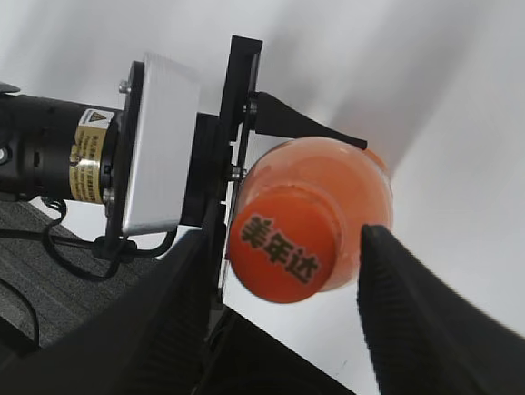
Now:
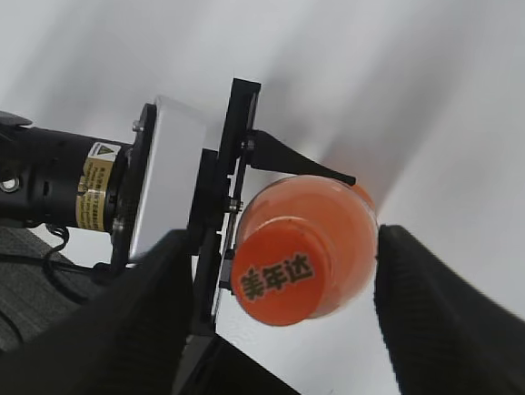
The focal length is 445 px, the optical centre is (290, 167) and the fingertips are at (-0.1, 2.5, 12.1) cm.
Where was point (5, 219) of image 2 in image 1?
out of view
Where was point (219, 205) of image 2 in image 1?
[221, 173]
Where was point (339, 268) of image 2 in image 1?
[350, 238]
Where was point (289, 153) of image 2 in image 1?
[295, 116]
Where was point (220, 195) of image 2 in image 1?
[222, 163]
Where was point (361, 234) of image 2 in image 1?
[374, 199]
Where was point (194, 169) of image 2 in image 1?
[189, 135]
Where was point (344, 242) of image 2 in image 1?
[356, 209]
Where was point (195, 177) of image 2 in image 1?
[190, 144]
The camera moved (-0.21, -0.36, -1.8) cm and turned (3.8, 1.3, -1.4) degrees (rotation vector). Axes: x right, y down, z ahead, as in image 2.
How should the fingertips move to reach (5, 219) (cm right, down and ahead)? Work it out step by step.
In image 1: out of view, so can't triangulate
Estimated depth ≈ 25.4 cm
Right of the camera ≈ -16.1 cm
Down from the camera ≈ 2.9 cm
From the fingertips = (right, down, depth) - fingertips = (-16.1, 2.9, 25.4) - (-0.1, 2.5, 12.1) = (-16.0, 0.4, 13.3) cm
Between the fingers? no
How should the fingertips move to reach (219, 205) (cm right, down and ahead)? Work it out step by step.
In image 1: (221, 173)
Lens distortion: small
Without the rotation = (221, 173) rotated by (-3.8, -1.3, 1.4) degrees = (210, 201)
Disparity in x = 210 - 219 = -9 px, too small to triangulate
Estimated depth ≈ 25.7 cm
Right of the camera = (x - centre x) · depth / focal length = (219 - 290) · 25.7 / 445 = -4.1 cm
Down from the camera = (y - centre y) · depth / focal length = (205 - 167) · 25.7 / 445 = 2.2 cm
From the fingertips = (right, down, depth) - fingertips = (-4.1, 2.2, 25.7) - (-0.1, 2.5, 12.1) = (-4.0, -0.3, 13.6) cm
Between the fingers? no
